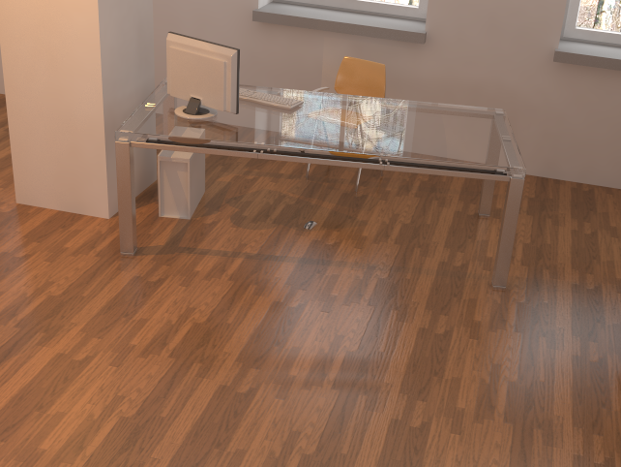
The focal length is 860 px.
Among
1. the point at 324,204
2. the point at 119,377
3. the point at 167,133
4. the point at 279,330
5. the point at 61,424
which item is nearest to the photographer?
the point at 61,424

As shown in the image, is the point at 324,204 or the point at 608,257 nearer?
the point at 608,257

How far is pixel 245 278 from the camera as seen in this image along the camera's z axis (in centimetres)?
487

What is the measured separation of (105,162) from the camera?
5.31 m

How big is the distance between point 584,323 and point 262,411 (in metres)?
1.91

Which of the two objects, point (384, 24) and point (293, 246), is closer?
point (293, 246)

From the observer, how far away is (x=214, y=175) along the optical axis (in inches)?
244

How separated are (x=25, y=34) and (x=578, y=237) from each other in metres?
3.65

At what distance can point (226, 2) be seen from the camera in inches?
264

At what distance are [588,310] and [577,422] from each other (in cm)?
107

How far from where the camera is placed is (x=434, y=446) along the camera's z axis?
3.63 meters

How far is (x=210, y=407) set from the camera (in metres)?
3.81

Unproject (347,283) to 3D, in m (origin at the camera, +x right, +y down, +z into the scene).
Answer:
(0.21, 0.28, 4.88)

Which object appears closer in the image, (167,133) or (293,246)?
(167,133)

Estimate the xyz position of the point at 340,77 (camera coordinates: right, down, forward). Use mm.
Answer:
(216, -1134, 6230)

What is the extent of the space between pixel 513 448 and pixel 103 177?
3011mm

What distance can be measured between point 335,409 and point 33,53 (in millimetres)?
2823

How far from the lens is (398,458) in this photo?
3.55m

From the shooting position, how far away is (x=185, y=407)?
150 inches

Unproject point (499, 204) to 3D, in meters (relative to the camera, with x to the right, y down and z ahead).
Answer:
(1.35, -0.20, 6.02)

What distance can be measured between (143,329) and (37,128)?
170 cm

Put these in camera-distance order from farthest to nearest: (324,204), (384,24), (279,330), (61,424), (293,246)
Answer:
(384,24) > (324,204) > (293,246) > (279,330) > (61,424)

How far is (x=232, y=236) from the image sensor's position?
17.5 ft
